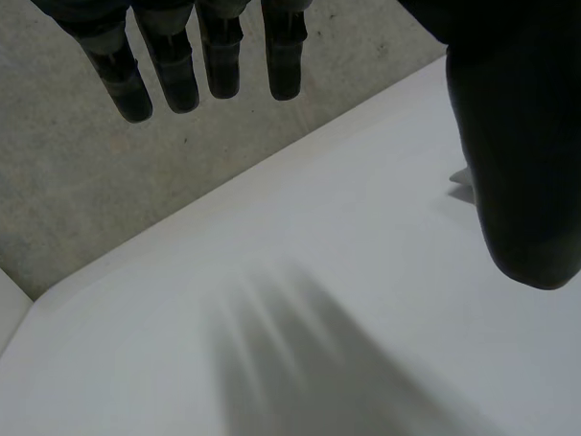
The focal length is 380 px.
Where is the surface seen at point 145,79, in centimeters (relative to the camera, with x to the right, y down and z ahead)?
(-23.7, -22.7, 61.4)

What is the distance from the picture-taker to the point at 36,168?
599 mm

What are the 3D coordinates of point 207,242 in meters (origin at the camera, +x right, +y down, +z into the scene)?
(-0.105, 0.032, 0.477)

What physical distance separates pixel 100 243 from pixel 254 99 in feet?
1.231

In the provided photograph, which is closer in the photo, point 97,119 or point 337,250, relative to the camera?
point 337,250

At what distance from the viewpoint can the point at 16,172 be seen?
59.2 centimetres

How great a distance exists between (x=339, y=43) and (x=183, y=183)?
0.392 metres

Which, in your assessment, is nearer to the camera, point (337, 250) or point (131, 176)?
point (337, 250)

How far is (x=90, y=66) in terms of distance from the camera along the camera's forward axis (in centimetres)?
58.3

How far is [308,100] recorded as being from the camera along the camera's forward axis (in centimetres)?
71.7

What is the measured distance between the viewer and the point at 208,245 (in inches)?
18.47

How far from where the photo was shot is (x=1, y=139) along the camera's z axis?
0.573 meters

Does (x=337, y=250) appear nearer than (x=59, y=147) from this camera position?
Yes

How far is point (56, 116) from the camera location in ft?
1.927

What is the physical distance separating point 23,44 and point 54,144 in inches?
5.70

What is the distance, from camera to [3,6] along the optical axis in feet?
1.736

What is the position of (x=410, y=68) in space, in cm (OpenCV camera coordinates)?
(24.5, -30.5, 76.0)

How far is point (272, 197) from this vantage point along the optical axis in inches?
20.20

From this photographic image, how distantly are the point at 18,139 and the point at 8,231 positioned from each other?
15.2 cm

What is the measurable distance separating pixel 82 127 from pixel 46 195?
128 millimetres

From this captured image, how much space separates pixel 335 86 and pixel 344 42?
0.267 feet
